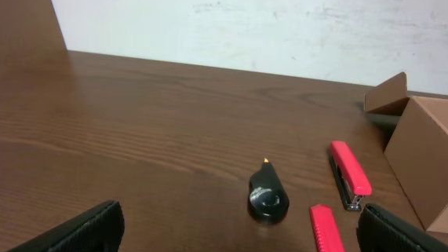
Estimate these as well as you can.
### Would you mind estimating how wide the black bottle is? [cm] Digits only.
4.2

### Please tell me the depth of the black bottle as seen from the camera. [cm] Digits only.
27.8

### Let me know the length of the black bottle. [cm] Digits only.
6.1

